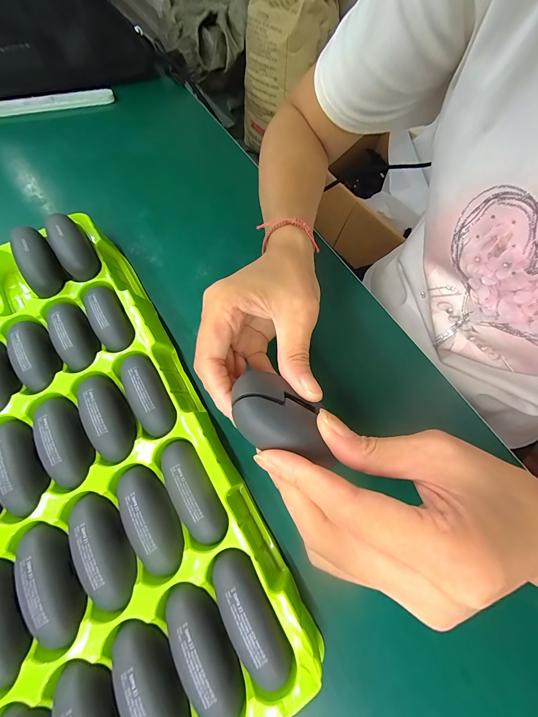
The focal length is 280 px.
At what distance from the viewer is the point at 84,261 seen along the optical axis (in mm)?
238

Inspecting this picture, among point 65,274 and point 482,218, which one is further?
point 65,274

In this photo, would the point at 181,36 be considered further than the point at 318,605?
Yes

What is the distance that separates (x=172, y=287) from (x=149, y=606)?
0.238m

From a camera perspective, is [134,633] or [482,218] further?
[482,218]

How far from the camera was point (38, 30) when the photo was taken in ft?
1.130

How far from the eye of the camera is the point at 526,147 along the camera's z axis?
0.569 feet

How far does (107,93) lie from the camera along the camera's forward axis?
1.240 feet

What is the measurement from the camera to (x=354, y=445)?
0.142 m

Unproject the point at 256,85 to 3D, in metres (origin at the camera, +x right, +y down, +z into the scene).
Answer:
(-0.043, -0.918, 0.956)

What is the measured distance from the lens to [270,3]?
2.774 feet

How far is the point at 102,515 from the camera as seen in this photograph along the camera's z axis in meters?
0.175

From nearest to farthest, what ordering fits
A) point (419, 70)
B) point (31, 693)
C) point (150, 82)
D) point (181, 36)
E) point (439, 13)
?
point (31, 693) < point (439, 13) < point (419, 70) < point (150, 82) < point (181, 36)

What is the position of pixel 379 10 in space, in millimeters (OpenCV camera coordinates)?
(75, -236, 193)

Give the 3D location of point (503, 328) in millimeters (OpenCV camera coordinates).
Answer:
(197, -25, 239)

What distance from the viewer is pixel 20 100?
0.361m

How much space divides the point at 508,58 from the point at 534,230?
0.318ft

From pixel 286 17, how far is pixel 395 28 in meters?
1.000

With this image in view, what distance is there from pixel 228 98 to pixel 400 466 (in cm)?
149.4

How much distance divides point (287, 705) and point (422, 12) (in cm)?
39.8

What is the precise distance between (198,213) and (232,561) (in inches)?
12.64

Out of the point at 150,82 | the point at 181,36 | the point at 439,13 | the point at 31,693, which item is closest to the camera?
the point at 31,693

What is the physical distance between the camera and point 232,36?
3.258ft
